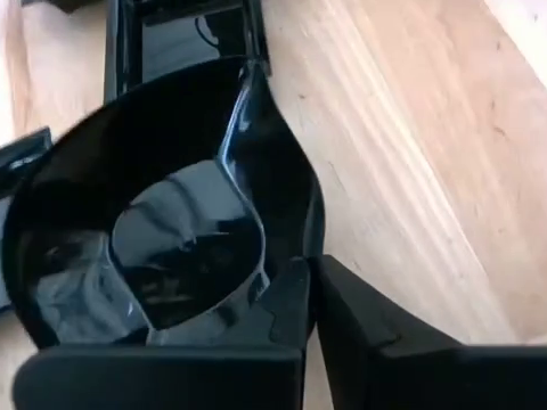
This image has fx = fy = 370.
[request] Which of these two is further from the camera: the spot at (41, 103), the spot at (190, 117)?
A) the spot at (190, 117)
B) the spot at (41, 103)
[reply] B) the spot at (41, 103)
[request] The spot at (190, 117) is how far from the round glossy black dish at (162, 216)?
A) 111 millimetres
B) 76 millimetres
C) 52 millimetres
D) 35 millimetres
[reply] D) 35 millimetres
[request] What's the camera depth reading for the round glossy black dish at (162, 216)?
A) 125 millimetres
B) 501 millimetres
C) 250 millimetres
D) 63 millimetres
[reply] A) 125 millimetres
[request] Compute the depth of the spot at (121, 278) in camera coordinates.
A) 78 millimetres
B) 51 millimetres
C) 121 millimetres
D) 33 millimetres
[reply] C) 121 millimetres
